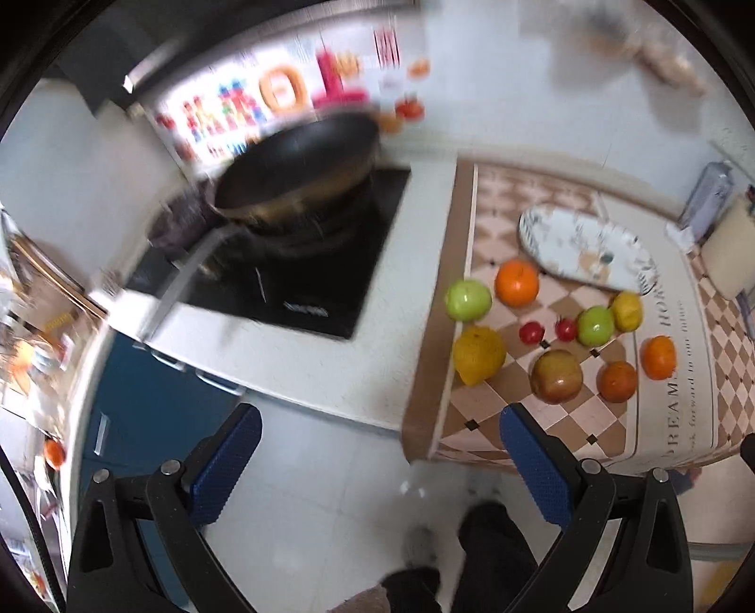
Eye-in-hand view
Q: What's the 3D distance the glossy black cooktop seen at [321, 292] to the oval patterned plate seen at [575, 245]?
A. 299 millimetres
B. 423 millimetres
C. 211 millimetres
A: B. 423 millimetres
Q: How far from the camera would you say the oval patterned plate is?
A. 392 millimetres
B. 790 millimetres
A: A. 392 millimetres
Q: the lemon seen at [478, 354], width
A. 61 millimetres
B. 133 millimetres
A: A. 61 millimetres
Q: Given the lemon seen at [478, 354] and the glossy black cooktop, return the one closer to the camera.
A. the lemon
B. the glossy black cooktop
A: A. the lemon
